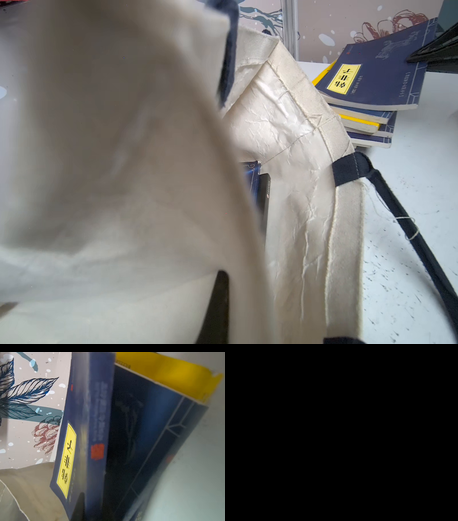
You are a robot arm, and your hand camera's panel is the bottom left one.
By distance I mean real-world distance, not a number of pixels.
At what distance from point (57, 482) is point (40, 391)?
1.521ft

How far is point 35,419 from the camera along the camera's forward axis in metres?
0.59

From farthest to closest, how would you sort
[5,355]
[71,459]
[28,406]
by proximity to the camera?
[28,406] → [5,355] → [71,459]

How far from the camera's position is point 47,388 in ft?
1.69

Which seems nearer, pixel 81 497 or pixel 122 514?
pixel 81 497

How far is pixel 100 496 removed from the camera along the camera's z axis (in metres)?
0.08

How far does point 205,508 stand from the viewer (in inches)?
5.81

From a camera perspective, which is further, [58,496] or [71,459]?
[58,496]

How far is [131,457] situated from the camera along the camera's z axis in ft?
0.35

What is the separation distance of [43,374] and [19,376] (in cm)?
8.6

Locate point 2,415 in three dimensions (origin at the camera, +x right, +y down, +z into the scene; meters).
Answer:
(-0.472, -0.084, 0.512)

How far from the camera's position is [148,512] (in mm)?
196

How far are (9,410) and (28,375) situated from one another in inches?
6.70

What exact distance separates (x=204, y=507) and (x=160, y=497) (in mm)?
45

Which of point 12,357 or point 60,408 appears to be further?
point 60,408

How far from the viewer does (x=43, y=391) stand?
520 mm

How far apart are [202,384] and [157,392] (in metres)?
0.02

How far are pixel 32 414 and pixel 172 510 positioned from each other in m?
0.61

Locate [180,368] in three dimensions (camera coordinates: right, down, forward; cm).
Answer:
(4.3, -4.2, 9.2)

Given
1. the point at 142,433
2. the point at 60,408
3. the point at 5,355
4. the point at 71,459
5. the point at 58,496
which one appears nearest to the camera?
the point at 142,433

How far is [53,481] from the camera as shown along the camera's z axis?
194mm

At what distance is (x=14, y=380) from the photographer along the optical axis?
447 millimetres

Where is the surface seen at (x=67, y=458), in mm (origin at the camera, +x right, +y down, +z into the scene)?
(-53, 23, 157)
